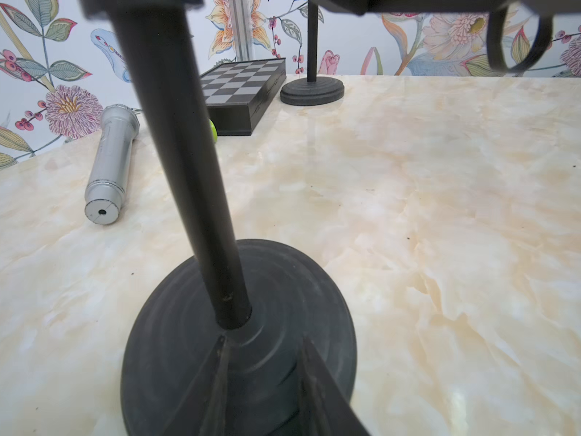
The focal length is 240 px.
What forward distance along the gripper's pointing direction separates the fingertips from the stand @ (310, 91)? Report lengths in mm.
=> The stand @ (310, 91) lies ahead of the gripper tips, along the gripper axis, by 389 mm.
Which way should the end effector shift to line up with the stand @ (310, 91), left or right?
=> Relative to my fingers, the stand @ (310, 91) is on my right.
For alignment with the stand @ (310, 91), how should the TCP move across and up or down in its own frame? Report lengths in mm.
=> In gripper coordinates, pointing the fingers straight at the stand @ (310, 91) calls for a shift of 77 mm right and 72 mm up.
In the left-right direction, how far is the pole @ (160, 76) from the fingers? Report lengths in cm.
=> For the fingers to line up with the pole @ (160, 76), the hand should shift 2.2 cm left.
